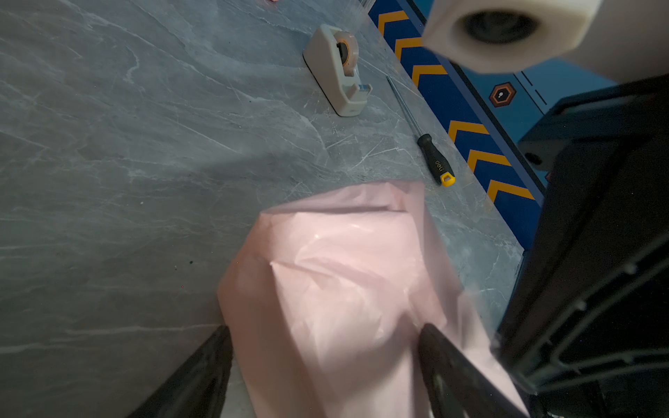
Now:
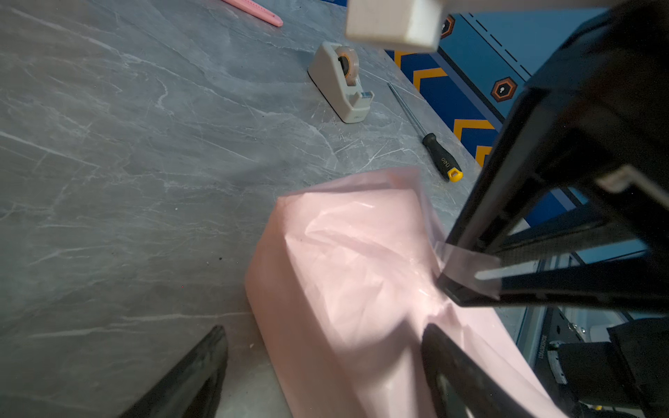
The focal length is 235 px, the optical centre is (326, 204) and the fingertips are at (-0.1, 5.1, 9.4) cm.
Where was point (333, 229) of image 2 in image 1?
[326, 256]
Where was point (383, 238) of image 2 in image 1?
[379, 266]
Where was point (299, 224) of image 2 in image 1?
[288, 251]
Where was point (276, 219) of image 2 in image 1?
[260, 240]
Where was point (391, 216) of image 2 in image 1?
[388, 241]
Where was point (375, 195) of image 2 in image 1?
[373, 218]
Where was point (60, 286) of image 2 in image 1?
out of view
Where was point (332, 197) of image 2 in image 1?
[327, 219]
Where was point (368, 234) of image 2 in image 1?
[363, 262]
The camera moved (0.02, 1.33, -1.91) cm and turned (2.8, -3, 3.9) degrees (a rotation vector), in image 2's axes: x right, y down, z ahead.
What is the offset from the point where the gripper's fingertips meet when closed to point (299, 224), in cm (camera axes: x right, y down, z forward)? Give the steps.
In image 1: (288, 251)
Lens distortion: small
Without the rotation = (288, 251) rotated by (-2.8, 3, -3.9) degrees = (304, 265)
Disparity in y = 265 - 224 = 41 px
Pixels from centre = 265 - 204 = 61 px
Depth = (focal length * move down - pixels from centre * move ahead) / disparity = (235 * 1.33 - 61 * (-1.91)) / 41 = (312.55 - (-116.51)) / 41 = 429.06 / 41 = 10.5 cm
Right of the camera = (x - centre x) * depth / focal length = (299 - 326) * 10.5 / 235 = -1.2 cm
Down from the camera = (y - centre y) * depth / focal length = (224 - 204) * 10.5 / 235 = 0.9 cm
From the fingertips = (right, down, depth) - fingertips = (-1.2, 0.9, 10.5) - (-0.1, 5.1, 9.4) = (-1.1, -4.2, 1.1) cm
Between the fingers? no
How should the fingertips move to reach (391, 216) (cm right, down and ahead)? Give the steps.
In image 1: (388, 241)
Lens distortion: small
Without the rotation = (388, 241) rotated by (-2.8, 3, -3.9) degrees = (405, 249)
Disparity in y = 249 - 216 = 33 px
Pixels from centre = 249 - 204 = 45 px
Depth = (focal length * move down - pixels from centre * move ahead) / disparity = (235 * 1.33 - 45 * (-1.91)) / 33 = (312.55 - (-85.95)) / 33 = 398.5 / 33 = 12.1 cm
Right of the camera = (x - centre x) * depth / focal length = (391 - 326) * 12.1 / 235 = 3.3 cm
Down from the camera = (y - centre y) * depth / focal length = (216 - 204) * 12.1 / 235 = 0.6 cm
From the fingertips = (right, down, depth) - fingertips = (3.3, 0.6, 12.1) - (-0.1, 5.1, 9.4) = (3.4, -4.5, 2.7) cm
Between the fingers? no
